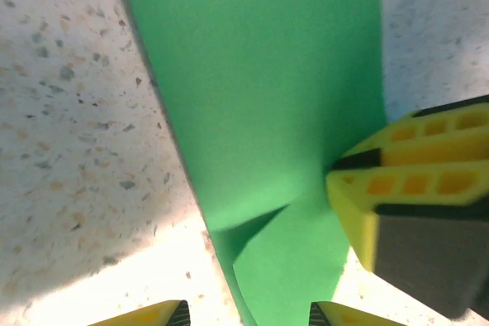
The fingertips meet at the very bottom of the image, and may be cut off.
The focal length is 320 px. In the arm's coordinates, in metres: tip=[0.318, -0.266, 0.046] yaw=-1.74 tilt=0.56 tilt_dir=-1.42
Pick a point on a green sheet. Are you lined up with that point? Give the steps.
Green sheet: pixel (271, 84)
Going straight down, the gripper lands at: (200, 262)
Gap right in the picture ≈ 0.029 m
Gap up in the picture ≈ 0.065 m
Picture right, in the arm's axes = (cos(yaw), sin(yaw)) = (cos(-1.74), sin(-1.74)) = (-0.168, -0.986)
Picture up, in the arm's axes = (-sin(yaw), cos(yaw)) = (0.986, -0.168)
Move = gap right * picture right + gap up * picture up = 0.029 * (-0.168, -0.986) + 0.065 * (0.986, -0.168) = (0.059, -0.040) m
Goal = tip + move = (0.318, -0.266) + (0.059, -0.040) = (0.377, -0.306) m
Length of the move = sqrt(0.059^2 + (-0.040)^2) = 0.071 m
Lined up (within 0.02 m)? 0.071 >= 0.02, so no
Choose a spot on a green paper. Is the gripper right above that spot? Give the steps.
Green paper: pixel (280, 280)
Going straight down, the gripper lands at: (200, 262)
Gap right in the picture ≈ 0.032 m
Gap up in the picture ≈ -0.013 m
Picture right, in the arm's axes = (cos(yaw), sin(yaw)) = (cos(-1.74), sin(-1.74)) = (-0.168, -0.986)
Picture up, in the arm's axes = (-sin(yaw), cos(yaw)) = (0.986, -0.168)
Move = gap right * picture right + gap up * picture up = 0.032 * (-0.168, -0.986) + (-0.013) * (0.986, -0.168) = (-0.018, -0.029) m
Goal = tip + move = (0.318, -0.266) + (-0.018, -0.029) = (0.300, -0.295) m
Length of the move = sqrt((-0.018)^2 + (-0.029)^2) = 0.034 m
Lined up (within 0.02 m)? 0.034 >= 0.02, so no
